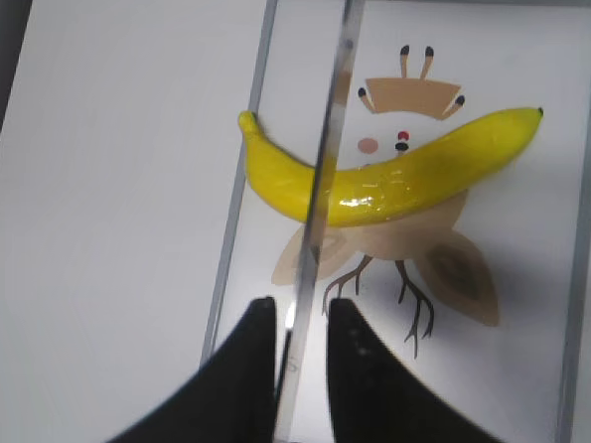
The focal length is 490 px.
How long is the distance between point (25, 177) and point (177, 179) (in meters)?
0.126

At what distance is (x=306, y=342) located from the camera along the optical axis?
1.020 feet

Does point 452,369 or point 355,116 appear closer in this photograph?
point 452,369

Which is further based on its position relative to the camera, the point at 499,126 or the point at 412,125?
the point at 412,125

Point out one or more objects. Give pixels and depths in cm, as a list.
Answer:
- cutting board (579,281): 28.6 cm

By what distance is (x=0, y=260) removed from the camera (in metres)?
0.374

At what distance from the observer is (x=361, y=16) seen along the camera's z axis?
327 mm

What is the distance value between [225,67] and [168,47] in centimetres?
4.9

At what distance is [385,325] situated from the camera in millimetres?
304

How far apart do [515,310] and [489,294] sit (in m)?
0.016

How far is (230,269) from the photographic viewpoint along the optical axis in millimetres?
330

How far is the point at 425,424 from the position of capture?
0.069m

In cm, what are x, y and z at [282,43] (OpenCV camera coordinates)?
(-0.9, -12.5, 33.8)

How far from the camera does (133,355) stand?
0.344 meters

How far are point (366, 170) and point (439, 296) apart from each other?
89 mm

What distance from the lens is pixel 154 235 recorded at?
0.349 metres

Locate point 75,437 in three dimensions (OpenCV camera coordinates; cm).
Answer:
(-15.3, 15.0, 34.7)
